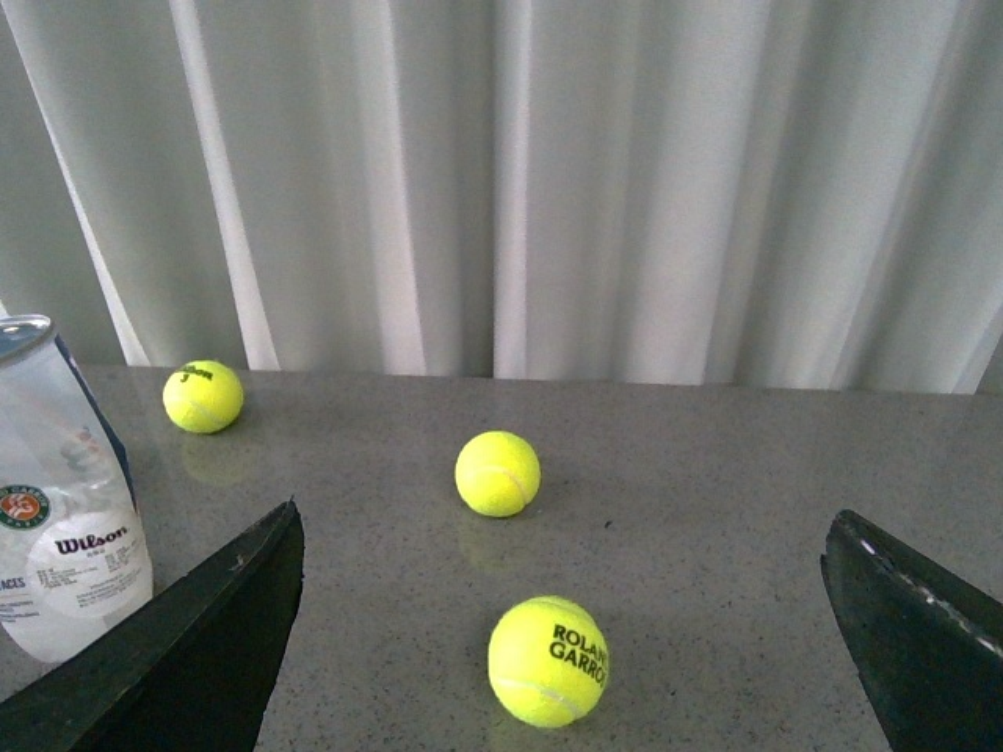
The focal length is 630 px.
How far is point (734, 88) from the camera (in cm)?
53.7
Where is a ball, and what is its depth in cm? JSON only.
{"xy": [549, 657], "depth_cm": 32.3}
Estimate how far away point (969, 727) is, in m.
0.072
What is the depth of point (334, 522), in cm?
50.1
